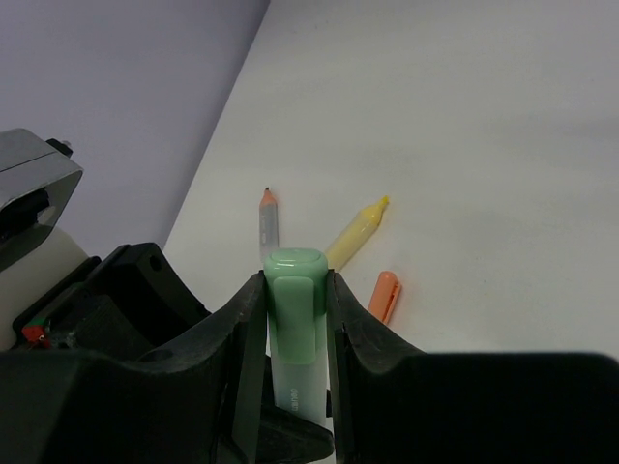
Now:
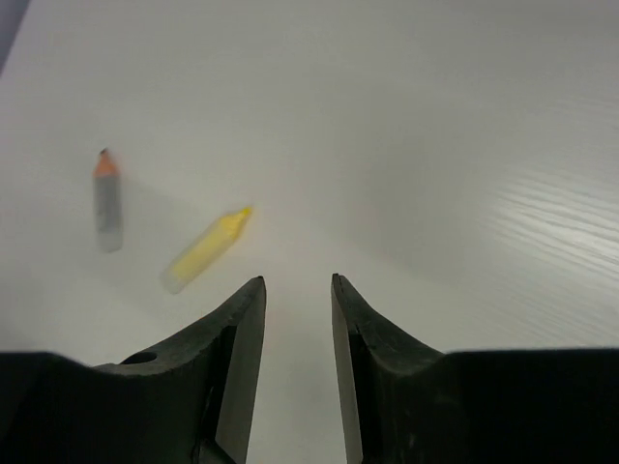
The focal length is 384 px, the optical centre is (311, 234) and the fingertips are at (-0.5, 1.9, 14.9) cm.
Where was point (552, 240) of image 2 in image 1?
out of view
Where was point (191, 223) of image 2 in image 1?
[338, 222]
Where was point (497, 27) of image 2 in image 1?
out of view
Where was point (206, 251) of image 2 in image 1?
[350, 236]
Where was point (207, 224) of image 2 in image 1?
[351, 218]
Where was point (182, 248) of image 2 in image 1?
[330, 242]
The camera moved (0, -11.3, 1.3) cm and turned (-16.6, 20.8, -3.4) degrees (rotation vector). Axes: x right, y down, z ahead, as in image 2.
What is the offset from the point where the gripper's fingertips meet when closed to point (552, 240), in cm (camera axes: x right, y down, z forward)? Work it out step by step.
Match in image 1: out of view, so can't triangulate
Depth: about 23.3 cm
Right of the camera: about 14.8 cm
Down from the camera: about 0.3 cm
From the fingertips = (right, down, depth) - fingertips = (14.8, 0.3, 23.3) - (-0.5, 1.9, 14.9) = (15.3, -1.6, 8.4) cm
Between the fingers? no
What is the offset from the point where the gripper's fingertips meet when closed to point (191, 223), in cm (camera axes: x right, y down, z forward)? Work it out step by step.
Match in image 1: (338, 222)
Lens distortion: small
Without the rotation = (338, 222) rotated by (16.6, -20.8, 3.4) degrees = (196, 99)
Parallax in y = 99 - 223 = -124 px
Pixels from centre = 99 - 234 = -135 px
Depth = (focal length * move down - pixels from centre * move ahead) / parallax = (384 * (-11.3) - (-135) * 1.3) / (-124) = (-4339.2 - (-175.5)) / (-124) = -4163.7 / (-124) = 33.6 cm
Right of the camera = (x - centre x) * depth / focal length = (191 - 311) * 33.6 / 384 = -10.5 cm
Down from the camera = (y - centre y) * depth / focal length = (223 - 234) * 33.6 / 384 = -1.0 cm
From the fingertips = (right, down, depth) - fingertips = (-10.5, -1.0, 33.6) - (-0.5, 1.9, 14.9) = (-10.0, -2.9, 18.7) cm
Between the fingers? no
